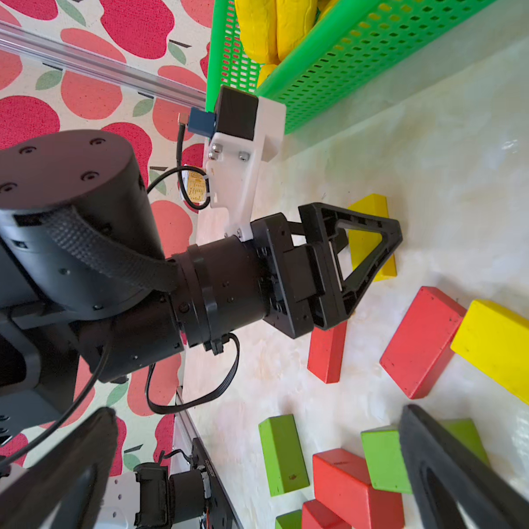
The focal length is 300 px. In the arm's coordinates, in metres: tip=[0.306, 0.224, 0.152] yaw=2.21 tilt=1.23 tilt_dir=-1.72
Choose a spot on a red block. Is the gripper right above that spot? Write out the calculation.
Red block: at (418, 353)
Spot straight below the gripper: (497, 394)
Error right in the picture ≈ -0.033 m
Error up in the picture ≈ 0.018 m
Picture right, in the arm's axes = (cos(yaw), sin(yaw)) = (cos(2.21), sin(2.21)) = (-0.597, 0.803)
Picture up, in the arm's axes = (-sin(yaw), cos(yaw)) = (-0.803, -0.597)
Move = error right × picture right + error up × picture up = -0.033 × (-0.597, 0.803) + 0.018 × (-0.803, -0.597) = (0.005, -0.037) m
Target = tip + move = (0.306, 0.224) + (0.005, -0.037) = (0.311, 0.187) m
Length of the move = √(0.005² + (-0.037)²) = 0.037 m
Lined up (within 0.02 m)? 0.037 ≥ 0.02, so no
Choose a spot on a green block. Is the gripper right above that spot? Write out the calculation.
Green block: at (280, 437)
Spot straight below the gripper: (497, 394)
Error right in the picture ≈ -0.192 m
Error up in the picture ≈ -0.063 m
Picture right, in the arm's axes = (cos(yaw), sin(yaw)) = (cos(2.21), sin(2.21)) = (-0.597, 0.803)
Picture up, in the arm's axes = (-sin(yaw), cos(yaw)) = (-0.803, -0.597)
Move = error right × picture right + error up × picture up = -0.192 × (-0.597, 0.803) + (-0.063) × (-0.803, -0.597) = (0.165, -0.117) m
Target = tip + move = (0.306, 0.224) + (0.165, -0.117) = (0.471, 0.107) m
Length of the move = √(0.165² + (-0.117)²) = 0.202 m
Lined up (within 0.02 m)? 0.202 ≥ 0.02, so no
